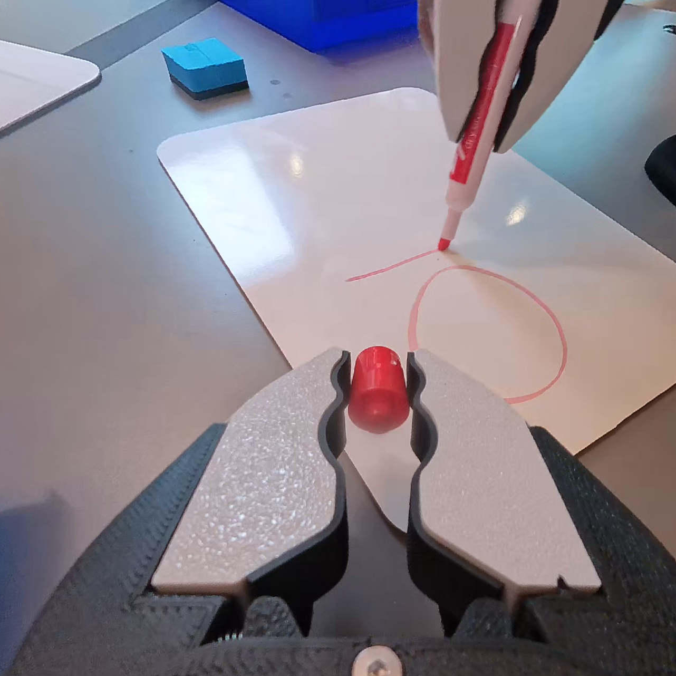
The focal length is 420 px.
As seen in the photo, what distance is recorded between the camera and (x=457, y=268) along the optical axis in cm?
24.0

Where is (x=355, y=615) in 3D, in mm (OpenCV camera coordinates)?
(6, 93, 132)

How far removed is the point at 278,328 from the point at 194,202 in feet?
0.388

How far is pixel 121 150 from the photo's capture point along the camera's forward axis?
0.323m

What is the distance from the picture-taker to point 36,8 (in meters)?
0.496

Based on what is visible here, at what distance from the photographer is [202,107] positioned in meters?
0.364

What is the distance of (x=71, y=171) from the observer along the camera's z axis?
0.305 m

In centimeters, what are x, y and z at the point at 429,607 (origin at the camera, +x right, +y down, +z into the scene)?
(3.1, 9.2, 13.3)

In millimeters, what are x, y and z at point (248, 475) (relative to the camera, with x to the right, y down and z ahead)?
(-17, 27, 82)

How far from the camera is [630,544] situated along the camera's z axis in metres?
0.061

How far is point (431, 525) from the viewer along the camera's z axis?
0.068m

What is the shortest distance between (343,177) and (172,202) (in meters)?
0.109

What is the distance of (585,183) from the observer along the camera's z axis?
0.298 m

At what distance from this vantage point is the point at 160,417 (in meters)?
0.184

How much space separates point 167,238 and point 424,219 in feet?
0.497
